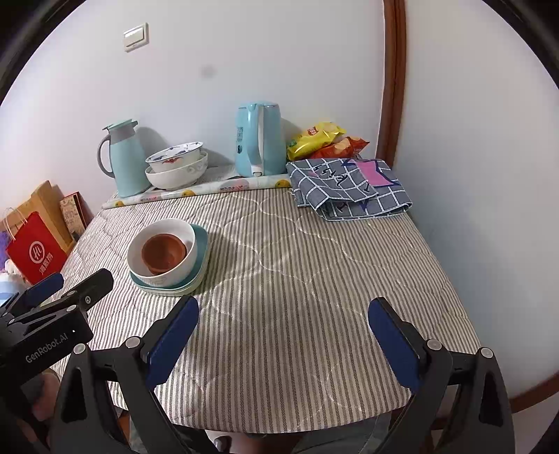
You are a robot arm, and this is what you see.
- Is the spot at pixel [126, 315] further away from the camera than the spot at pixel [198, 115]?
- no
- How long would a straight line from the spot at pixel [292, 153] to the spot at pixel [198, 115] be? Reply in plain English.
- Around 327 mm.
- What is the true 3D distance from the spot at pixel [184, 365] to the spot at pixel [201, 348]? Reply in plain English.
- Straight line: 36 mm.
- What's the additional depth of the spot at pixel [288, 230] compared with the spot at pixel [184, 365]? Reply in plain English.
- 192 mm.
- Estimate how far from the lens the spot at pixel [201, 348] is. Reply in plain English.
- The depth is 250 mm.
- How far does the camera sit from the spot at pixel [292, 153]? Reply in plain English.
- That's 572 mm.
